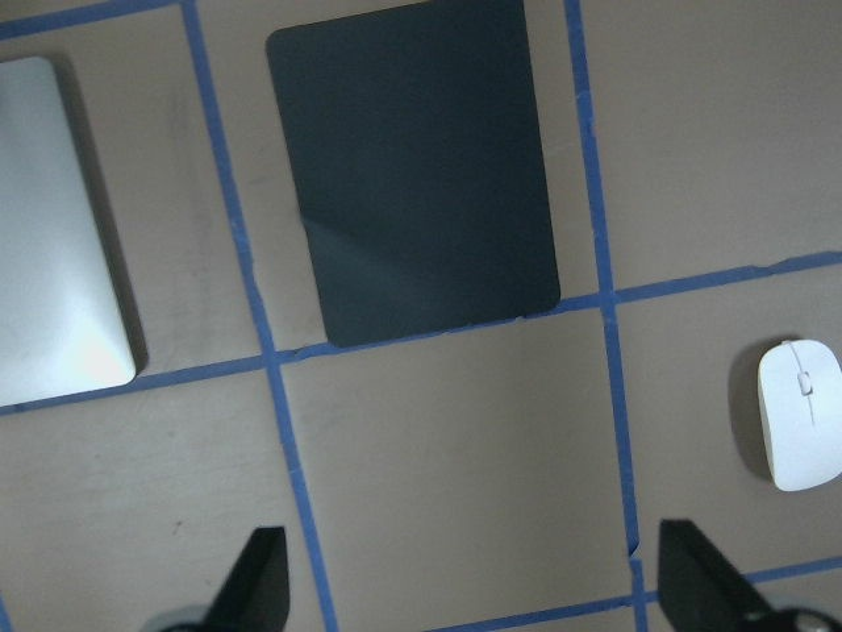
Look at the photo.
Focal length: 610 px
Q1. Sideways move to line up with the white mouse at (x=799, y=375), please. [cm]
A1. right by 24.6

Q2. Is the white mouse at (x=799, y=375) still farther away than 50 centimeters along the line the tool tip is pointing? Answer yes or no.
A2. No.

